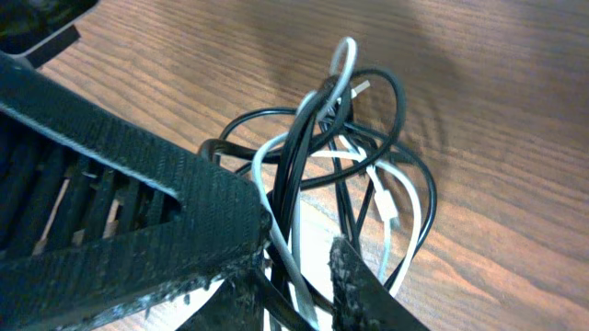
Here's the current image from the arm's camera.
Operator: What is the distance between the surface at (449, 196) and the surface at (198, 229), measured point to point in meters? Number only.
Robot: 0.20
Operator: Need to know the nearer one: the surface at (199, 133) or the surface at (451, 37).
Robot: surface at (451, 37)
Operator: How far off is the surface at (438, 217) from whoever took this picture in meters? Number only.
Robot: 0.21
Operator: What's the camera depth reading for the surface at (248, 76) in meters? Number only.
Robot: 0.26
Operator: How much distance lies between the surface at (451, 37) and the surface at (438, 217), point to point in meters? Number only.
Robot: 0.13
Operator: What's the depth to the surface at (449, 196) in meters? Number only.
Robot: 0.21
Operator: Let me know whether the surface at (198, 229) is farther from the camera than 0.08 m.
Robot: No.
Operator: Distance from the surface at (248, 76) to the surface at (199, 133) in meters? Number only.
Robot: 0.07
